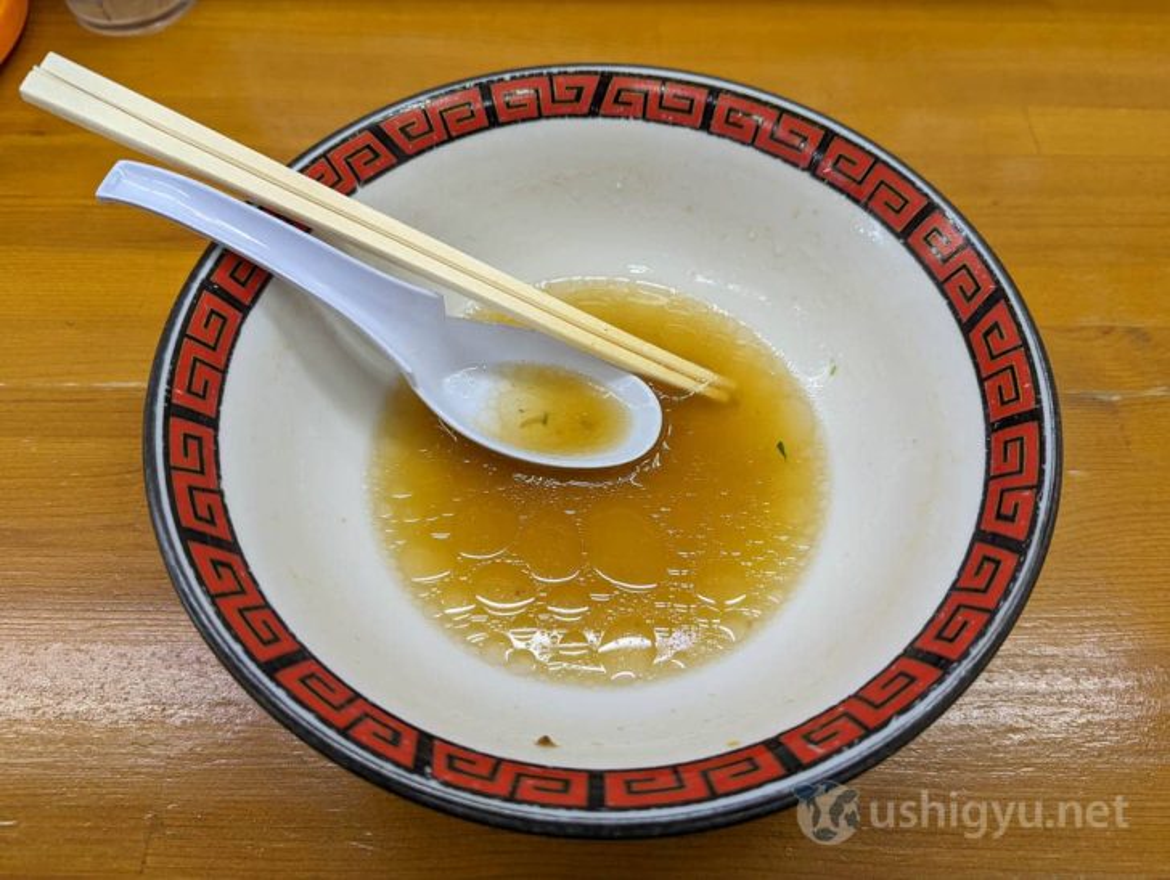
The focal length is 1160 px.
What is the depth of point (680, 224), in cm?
34.6
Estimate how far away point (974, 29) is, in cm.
41.0
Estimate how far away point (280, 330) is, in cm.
28.7
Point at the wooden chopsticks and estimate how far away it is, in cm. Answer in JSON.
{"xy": [339, 217], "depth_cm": 28.4}
